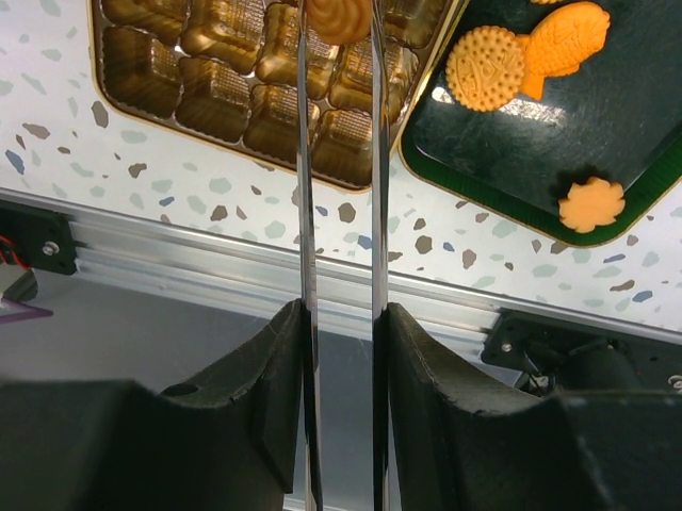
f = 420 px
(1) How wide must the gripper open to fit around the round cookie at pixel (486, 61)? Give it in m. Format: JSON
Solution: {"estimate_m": 0.045}
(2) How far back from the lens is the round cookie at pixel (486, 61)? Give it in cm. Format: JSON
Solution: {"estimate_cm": 24.4}
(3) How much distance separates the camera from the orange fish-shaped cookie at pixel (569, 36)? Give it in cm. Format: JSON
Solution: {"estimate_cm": 23.1}
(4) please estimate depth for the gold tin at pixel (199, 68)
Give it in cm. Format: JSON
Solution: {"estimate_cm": 25.8}
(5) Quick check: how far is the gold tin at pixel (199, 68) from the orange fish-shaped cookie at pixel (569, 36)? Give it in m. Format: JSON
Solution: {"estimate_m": 0.217}
